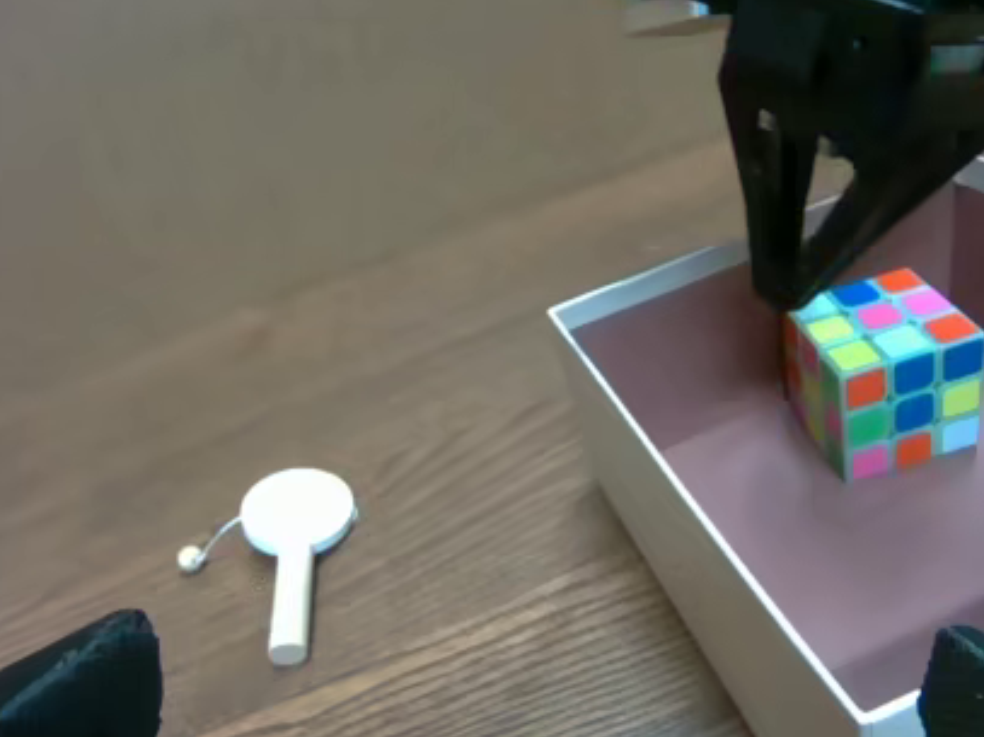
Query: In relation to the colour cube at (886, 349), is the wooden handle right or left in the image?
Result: Left
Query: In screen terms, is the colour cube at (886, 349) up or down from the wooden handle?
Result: Up
